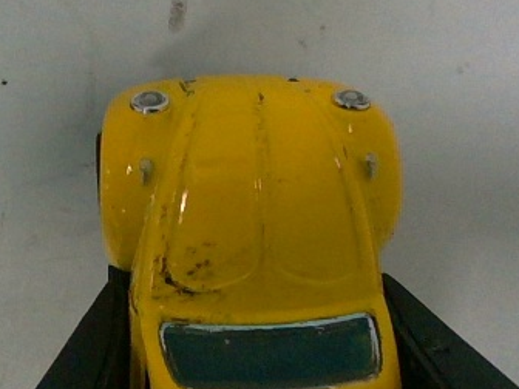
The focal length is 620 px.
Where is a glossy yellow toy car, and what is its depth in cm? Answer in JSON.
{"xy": [252, 187], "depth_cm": 8.1}
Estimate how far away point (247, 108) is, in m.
0.086
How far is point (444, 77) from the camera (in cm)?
11.8
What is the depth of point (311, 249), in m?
0.081
